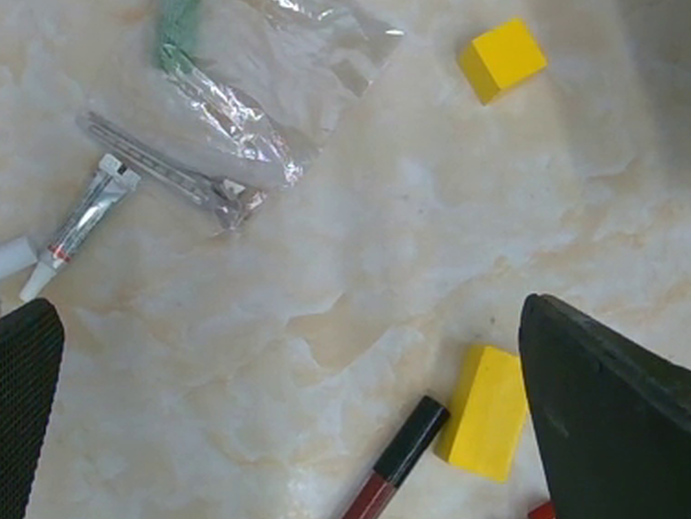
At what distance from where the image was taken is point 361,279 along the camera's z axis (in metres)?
0.349

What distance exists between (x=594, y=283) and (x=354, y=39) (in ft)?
0.503

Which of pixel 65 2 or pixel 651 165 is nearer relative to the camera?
pixel 65 2

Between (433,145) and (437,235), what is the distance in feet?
0.134

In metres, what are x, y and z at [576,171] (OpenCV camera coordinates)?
(0.104, -0.040, 0.366)

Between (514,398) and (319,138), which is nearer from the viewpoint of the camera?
(514,398)

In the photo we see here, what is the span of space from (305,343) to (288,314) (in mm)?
14

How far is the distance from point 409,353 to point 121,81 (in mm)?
175

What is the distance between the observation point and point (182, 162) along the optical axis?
343 mm

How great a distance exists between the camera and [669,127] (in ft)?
1.224

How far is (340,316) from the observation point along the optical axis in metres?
0.346

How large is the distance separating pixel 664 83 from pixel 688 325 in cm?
11.2

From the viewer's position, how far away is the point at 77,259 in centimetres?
33.5

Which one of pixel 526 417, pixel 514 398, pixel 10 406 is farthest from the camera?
pixel 526 417

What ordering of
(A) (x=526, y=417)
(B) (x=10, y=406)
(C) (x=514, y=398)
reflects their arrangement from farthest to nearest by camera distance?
(A) (x=526, y=417) > (C) (x=514, y=398) > (B) (x=10, y=406)

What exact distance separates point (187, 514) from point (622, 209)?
9.14 inches

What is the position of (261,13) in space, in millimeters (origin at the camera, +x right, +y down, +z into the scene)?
(-39, -112, 353)

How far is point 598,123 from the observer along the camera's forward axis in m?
0.369

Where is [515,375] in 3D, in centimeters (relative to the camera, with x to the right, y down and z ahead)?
(6.8, 4.6, 32.9)

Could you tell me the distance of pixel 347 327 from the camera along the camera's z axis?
0.346 metres

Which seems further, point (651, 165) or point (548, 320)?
point (651, 165)

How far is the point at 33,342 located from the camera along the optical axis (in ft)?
0.424

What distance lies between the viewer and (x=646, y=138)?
1.218 ft
